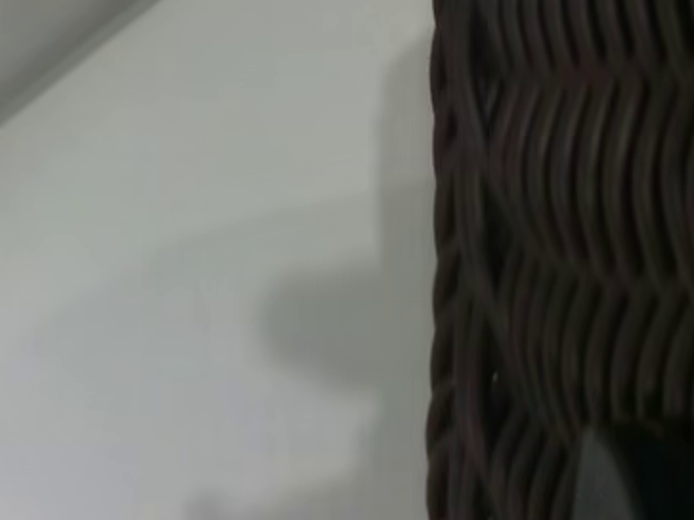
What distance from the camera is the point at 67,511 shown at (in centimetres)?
33.8

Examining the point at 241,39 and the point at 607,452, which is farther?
the point at 241,39

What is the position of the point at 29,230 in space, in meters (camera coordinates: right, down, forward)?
(-0.097, -0.009, 0.354)

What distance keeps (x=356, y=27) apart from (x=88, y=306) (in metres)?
0.116

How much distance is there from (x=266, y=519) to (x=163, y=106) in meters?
0.127

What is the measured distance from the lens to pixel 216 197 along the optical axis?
346 mm

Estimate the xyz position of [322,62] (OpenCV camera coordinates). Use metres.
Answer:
(-0.007, -0.059, 0.348)

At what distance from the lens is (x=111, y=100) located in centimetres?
35.8

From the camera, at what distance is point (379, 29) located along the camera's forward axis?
34.7 cm

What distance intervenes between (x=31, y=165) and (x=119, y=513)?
0.110 meters

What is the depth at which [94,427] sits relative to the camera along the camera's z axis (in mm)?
341

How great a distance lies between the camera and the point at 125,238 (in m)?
0.349

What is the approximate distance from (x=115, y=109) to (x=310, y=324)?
91 mm

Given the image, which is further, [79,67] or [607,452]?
[79,67]

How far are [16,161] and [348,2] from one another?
11.4 centimetres

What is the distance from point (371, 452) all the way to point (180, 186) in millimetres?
97

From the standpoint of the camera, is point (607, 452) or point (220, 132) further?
point (220, 132)

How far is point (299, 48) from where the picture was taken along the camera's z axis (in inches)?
13.80

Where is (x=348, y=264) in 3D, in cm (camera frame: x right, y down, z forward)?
(0.1, 0.1, 33.7)

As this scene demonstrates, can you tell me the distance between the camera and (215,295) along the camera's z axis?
0.342 m

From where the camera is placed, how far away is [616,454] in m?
0.120
